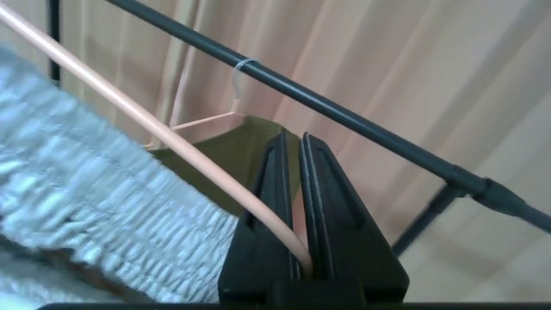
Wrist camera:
In this image, the depth of point (515, 267) is roughly 63.7 cm.
Relative to the camera, point (470, 27) sits at a depth of 42.5 cm.
The camera is separated from point (430, 30) by 44.0 cm.
In this image, the depth of point (532, 273) is roughly 63.1 cm.
The actual distance between point (487, 225) and point (470, 27) is close to 43.0 cm.
The estimated depth of point (487, 225) from the camera is 60.5 cm.
Comparing point (476, 75) with point (443, 296), the object at greater depth is point (443, 296).
